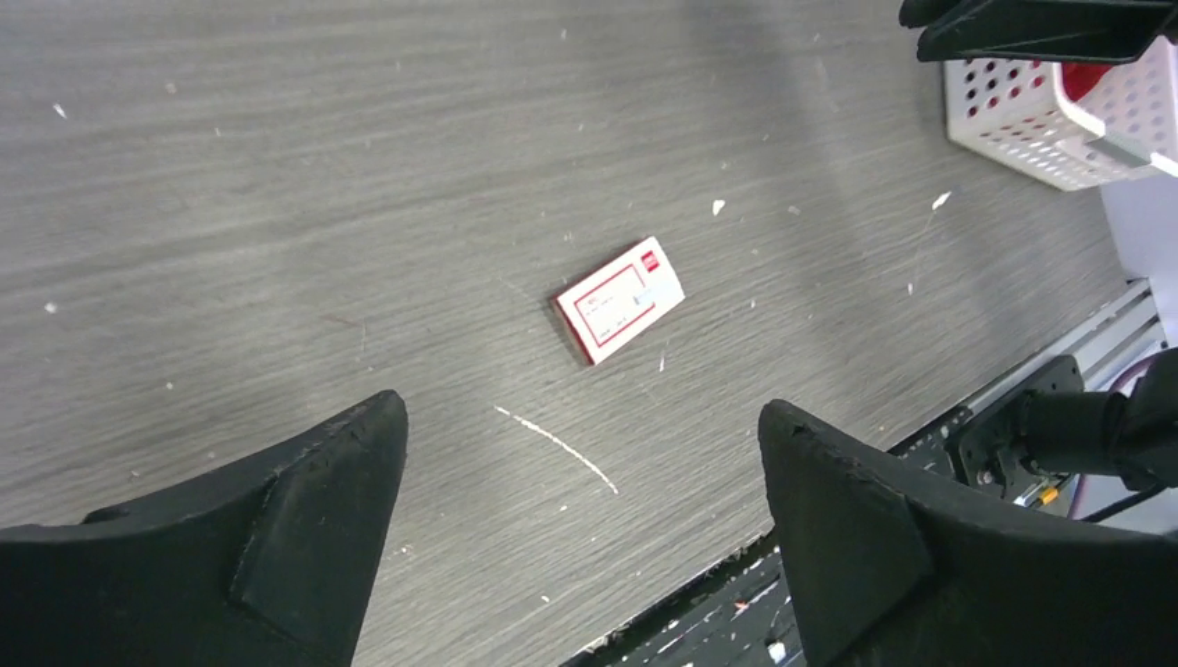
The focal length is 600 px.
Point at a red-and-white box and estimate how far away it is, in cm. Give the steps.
Location: (631, 291)
Endpoints: (601, 269), (641, 329)
Apparent size = sqrt((641 - 601)**2 + (329 - 269)**2) = 72 px
Real size ~ 3.7 cm
Distance = focal length * real size / apparent size = 600 * 3.7 / 72 = 30.8 cm
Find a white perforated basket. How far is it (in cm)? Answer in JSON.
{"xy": [1093, 142], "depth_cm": 45.4}
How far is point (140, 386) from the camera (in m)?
0.219
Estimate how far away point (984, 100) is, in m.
0.458
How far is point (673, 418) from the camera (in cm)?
32.8
